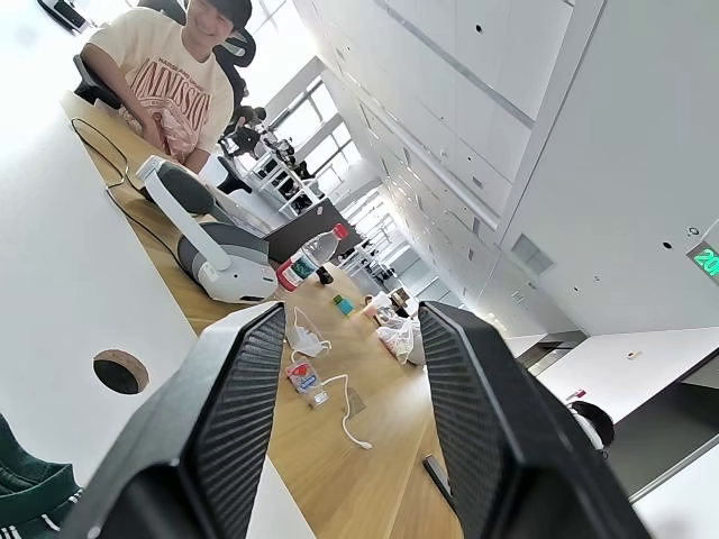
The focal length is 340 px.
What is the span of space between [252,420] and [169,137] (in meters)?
1.25

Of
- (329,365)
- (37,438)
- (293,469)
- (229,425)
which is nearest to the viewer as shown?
(229,425)

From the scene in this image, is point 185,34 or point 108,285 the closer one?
point 108,285

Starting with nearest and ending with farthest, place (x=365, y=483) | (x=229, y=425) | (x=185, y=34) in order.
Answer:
1. (x=229, y=425)
2. (x=365, y=483)
3. (x=185, y=34)

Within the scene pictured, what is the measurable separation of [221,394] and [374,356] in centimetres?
111.3

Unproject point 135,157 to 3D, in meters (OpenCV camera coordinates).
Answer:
(-0.442, -0.263, 0.680)

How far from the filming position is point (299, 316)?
32.46 inches

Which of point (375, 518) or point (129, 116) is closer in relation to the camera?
point (375, 518)

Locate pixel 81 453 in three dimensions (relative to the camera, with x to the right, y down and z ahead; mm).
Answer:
(-190, 113, 234)

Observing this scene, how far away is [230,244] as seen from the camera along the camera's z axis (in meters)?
0.52

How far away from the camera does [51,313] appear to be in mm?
288

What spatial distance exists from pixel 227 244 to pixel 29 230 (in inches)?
8.70

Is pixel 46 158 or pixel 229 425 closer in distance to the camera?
pixel 229 425

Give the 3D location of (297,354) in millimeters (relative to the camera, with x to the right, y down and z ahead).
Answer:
(-116, 124, 653)

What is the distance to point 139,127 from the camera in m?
0.97

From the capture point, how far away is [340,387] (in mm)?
718

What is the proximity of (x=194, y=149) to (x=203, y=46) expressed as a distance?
302 mm

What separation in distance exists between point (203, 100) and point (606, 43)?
1763 millimetres

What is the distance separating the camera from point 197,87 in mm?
1068

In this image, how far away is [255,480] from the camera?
0.08m

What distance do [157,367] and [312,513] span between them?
0.23 meters

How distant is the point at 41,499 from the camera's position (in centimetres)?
18.8

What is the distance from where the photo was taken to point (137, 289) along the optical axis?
40.3cm
